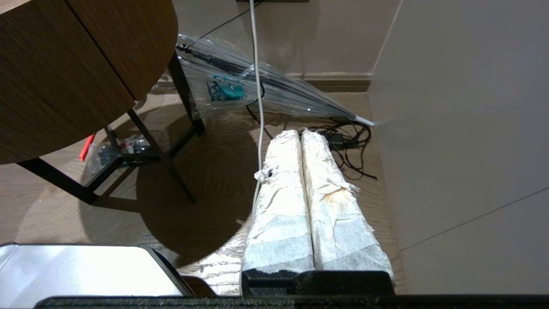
Which is the more distant of the wooden floor at (x=193, y=180) and pixel (x=65, y=117)?
[A] the wooden floor at (x=193, y=180) [B] pixel (x=65, y=117)
=> A
How far from the camera would you say pixel (x=492, y=135) is?
[A] 13 in [B] 45 in [C] 83 in [D] 25 in
=> A
Between pixel (x=318, y=119) and pixel (x=51, y=105), which is nearer the lens?
[A] pixel (x=318, y=119) [B] pixel (x=51, y=105)
=> B
Find the difference in distance from the camera, pixel (x=206, y=128) versus pixel (x=217, y=254).
[A] 4 in [B] 2 in [C] 7 in
=> C
